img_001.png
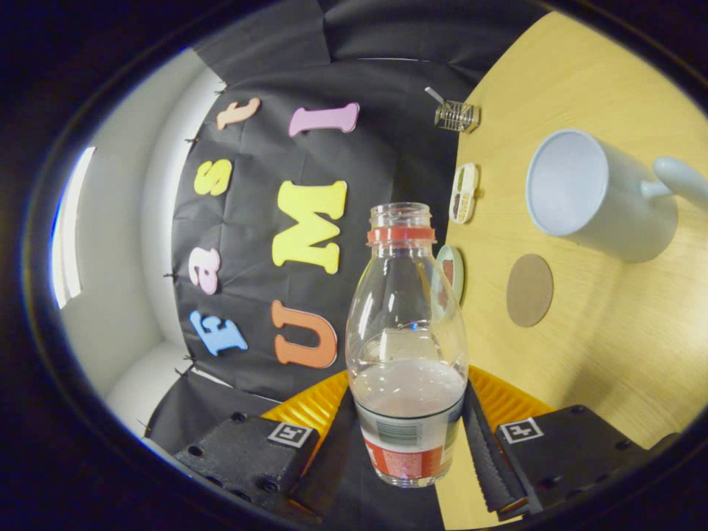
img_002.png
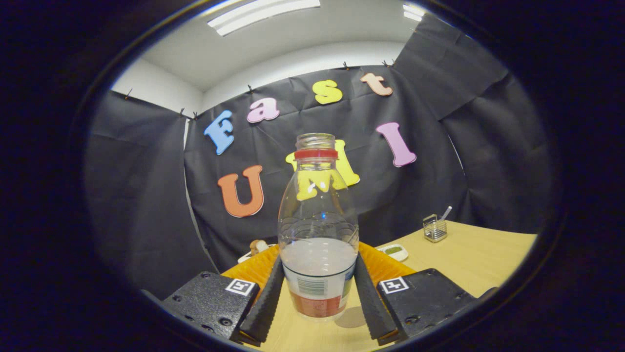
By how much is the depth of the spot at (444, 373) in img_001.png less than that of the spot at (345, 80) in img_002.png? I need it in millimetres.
858 millimeters.
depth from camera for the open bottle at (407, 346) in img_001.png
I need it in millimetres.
93 millimeters.
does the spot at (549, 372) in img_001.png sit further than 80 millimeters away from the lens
Yes.
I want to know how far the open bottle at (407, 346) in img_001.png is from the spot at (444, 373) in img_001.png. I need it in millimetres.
22 millimeters.
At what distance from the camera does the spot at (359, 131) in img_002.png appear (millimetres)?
857 millimeters.
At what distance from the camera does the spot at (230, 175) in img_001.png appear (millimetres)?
927 millimeters.
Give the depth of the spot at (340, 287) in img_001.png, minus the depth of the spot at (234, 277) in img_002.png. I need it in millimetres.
779 millimeters.
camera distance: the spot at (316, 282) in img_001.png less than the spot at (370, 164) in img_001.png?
No.
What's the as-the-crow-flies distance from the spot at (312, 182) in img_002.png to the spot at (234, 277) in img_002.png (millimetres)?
92 millimeters.
